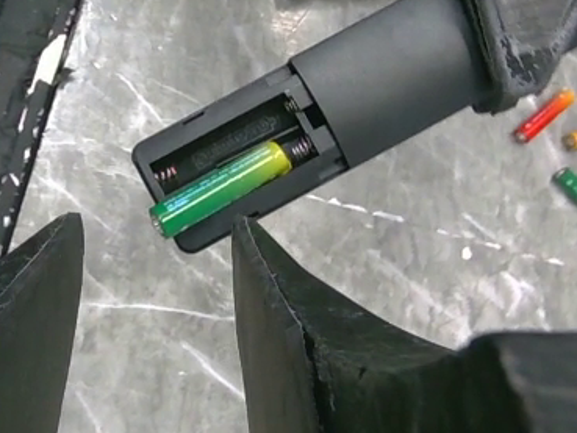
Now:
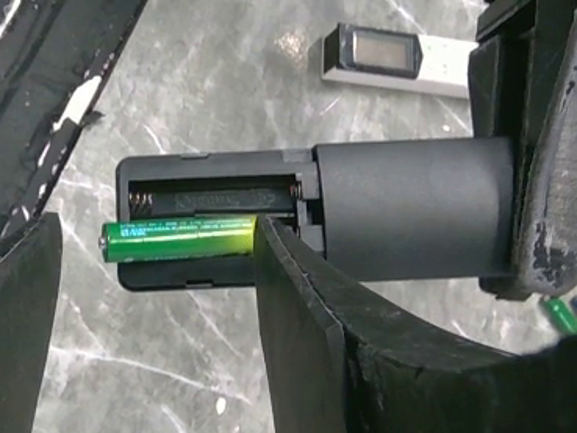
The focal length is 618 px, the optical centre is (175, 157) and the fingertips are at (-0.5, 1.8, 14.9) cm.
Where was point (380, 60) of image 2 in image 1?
out of view
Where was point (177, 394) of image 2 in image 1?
[195, 330]
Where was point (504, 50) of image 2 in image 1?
out of view
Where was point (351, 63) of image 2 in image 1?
out of view
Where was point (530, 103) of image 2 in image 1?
out of view
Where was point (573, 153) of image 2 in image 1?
out of view
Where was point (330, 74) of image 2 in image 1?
out of view
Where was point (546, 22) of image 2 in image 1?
out of view
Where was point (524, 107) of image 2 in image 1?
out of view
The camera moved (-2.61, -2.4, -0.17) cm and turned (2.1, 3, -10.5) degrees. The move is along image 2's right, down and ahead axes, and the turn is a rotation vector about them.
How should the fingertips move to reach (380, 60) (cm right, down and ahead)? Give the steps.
Match in image 1: out of view, so can't triangulate
Depth ≈ 36.2 cm
Right of the camera = (x - centre x) × depth / focal length = (380 - 175) × 36.2 / 618 = 12.0 cm
Down from the camera = (y - centre y) × depth / focal length = (60 - 157) × 36.2 / 618 = -5.7 cm
Offset = (right, down, depth) - fingertips = (12.0, -5.7, 36.2) - (-0.5, 1.8, 14.9) = (12.5, -7.5, 21.3) cm
If I closed now, would that point be between the fingertips? no
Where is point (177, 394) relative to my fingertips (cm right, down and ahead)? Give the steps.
Match in image 1: (195, 330)
Lens distortion: small
Corrected for the turn = (195, 330) rotated by (-2.1, -3, 10.5) degrees = (129, 353)
Shift in x = 129 - 177 = -48 px
Pixels from centre = 129 - 175 = -46 px
Depth = (focal length × move right - pixels from centre × move ahead) / shift = (618 × (-2.61) - (-46) × (-0.17)) / (-48) = (-1612.98 - 7.82) / (-48) = -1620.8 / (-48) = 33.8 cm
Right of the camera = (x - centre x) × depth / focal length = (177 - 175) × 33.8 / 618 = 0.1 cm
Down from the camera = (y - centre y) × depth / focal length = (394 - 157) × 33.8 / 618 = 13.0 cm
Offset = (right, down, depth) - fingertips = (0.1, 13.0, 33.8) - (-0.5, 1.8, 14.9) = (0.6, 11.2, 18.9) cm
If I closed now, would that point be between the fingertips? no
